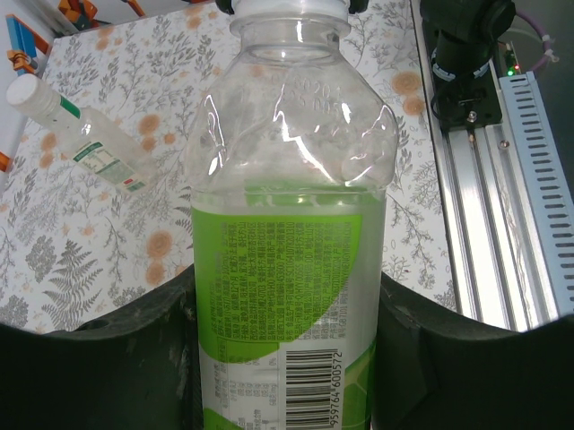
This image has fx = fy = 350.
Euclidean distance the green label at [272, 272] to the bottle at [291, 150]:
1.1 inches
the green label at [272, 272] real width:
1.5 inches
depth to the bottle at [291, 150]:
3.1 inches
